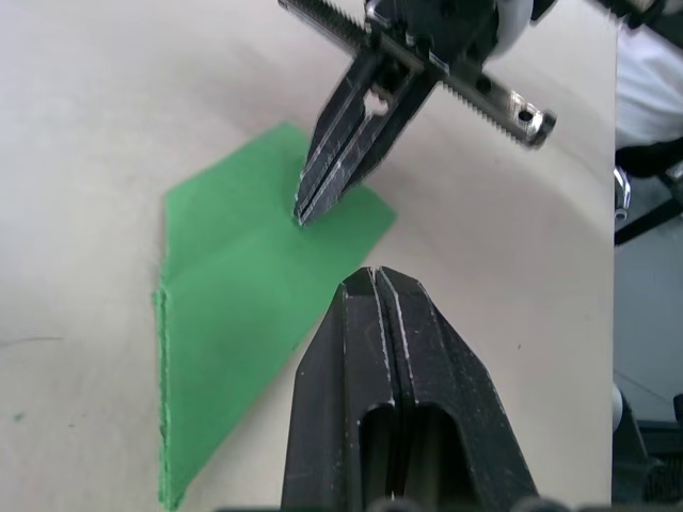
**So how far away from us is the point at column 304, row 209 in this picture?**
6.6 inches

**What's the distance to point column 101, row 224 from the camera position?**
6.1 inches

**Is it the case that point column 120, row 126 is closer to the camera than point column 554, row 209?**
yes

**How far does the camera sit from point column 169, row 121?**
7.6 inches

**Depth estimate for point column 581, row 216, please.**
10.7 inches

**How far back from the lens is point column 215, row 154?**
7.4 inches

